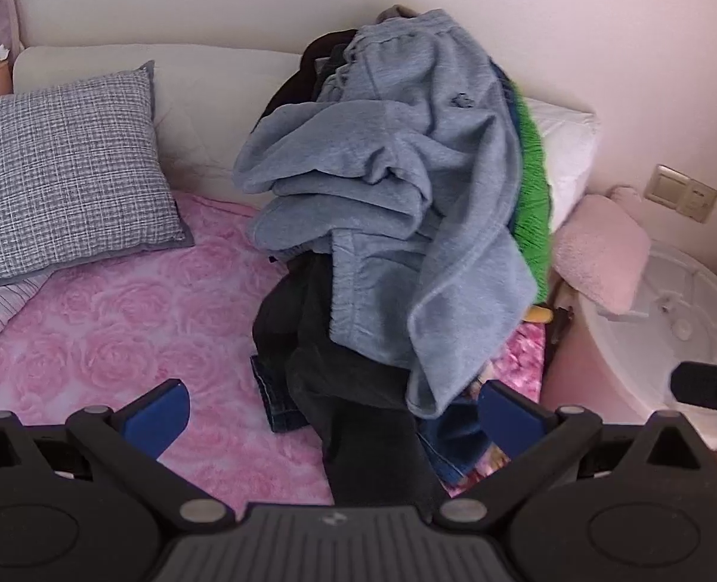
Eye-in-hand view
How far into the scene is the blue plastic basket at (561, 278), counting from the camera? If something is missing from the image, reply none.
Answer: none
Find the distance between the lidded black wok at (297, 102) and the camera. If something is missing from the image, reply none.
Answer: none
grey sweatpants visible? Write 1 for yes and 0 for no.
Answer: 1
